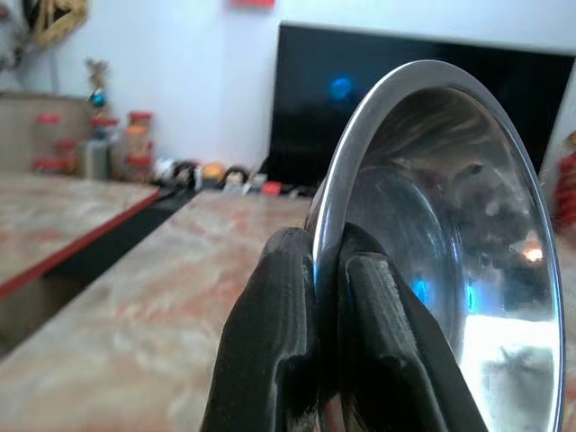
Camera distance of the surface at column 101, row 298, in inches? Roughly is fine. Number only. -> 18
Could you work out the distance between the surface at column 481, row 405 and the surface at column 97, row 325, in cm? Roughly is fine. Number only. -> 38
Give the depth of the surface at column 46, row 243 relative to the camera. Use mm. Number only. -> 580
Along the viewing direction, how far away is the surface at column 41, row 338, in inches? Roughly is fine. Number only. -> 15
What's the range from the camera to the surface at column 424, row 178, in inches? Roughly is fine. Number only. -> 7
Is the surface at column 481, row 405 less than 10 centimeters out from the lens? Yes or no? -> no
